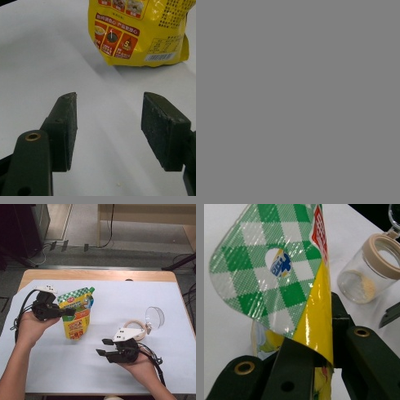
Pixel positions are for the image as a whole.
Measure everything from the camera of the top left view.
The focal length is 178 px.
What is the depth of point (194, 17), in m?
0.262
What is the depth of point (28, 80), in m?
0.241
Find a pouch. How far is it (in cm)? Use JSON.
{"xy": [140, 33], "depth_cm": 17.8}
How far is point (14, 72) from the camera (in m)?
0.255
